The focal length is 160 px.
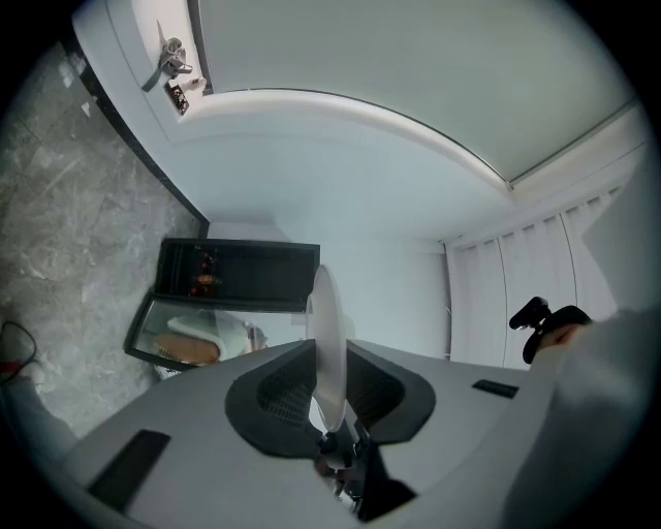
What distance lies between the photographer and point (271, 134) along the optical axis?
18.48 inches

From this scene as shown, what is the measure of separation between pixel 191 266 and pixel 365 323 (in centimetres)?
135.8

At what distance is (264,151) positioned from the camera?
54.2cm

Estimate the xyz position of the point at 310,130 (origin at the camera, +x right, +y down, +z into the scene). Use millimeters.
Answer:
(-73, -492, 467)

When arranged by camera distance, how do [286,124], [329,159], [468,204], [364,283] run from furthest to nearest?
[364,283] → [468,204] → [329,159] → [286,124]

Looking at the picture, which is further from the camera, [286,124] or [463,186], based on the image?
[463,186]

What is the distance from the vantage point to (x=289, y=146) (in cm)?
53.1

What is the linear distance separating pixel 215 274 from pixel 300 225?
731mm

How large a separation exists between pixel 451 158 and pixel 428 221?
0.676 metres

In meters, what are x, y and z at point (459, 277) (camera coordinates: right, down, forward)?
(1.455, 0.151, 1.465)

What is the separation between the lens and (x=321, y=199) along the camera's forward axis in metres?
0.914

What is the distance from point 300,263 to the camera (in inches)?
43.37

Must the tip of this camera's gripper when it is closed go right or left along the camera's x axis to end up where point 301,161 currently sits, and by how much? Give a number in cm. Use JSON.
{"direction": "left", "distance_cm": 13.9}

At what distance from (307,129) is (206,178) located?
0.592 metres

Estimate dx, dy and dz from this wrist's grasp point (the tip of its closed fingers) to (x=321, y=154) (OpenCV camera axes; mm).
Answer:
(-44, -521, 473)

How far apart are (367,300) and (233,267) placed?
3.595ft

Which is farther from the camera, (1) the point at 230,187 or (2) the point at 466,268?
(2) the point at 466,268

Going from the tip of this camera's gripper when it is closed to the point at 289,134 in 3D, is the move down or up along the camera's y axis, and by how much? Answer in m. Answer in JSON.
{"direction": "up", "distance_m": 0.543}

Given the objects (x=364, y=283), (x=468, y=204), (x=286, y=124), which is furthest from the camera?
(x=364, y=283)

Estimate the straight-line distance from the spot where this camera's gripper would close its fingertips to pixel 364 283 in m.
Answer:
1.279

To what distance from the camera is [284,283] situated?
1055mm

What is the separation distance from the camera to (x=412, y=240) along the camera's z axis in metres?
1.548

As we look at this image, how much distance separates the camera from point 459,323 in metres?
1.368

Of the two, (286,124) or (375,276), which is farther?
(375,276)

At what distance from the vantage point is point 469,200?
31.83 inches

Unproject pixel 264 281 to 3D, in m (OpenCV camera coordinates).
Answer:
(-0.451, 0.121, 1.025)

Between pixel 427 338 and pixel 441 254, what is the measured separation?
978 millimetres
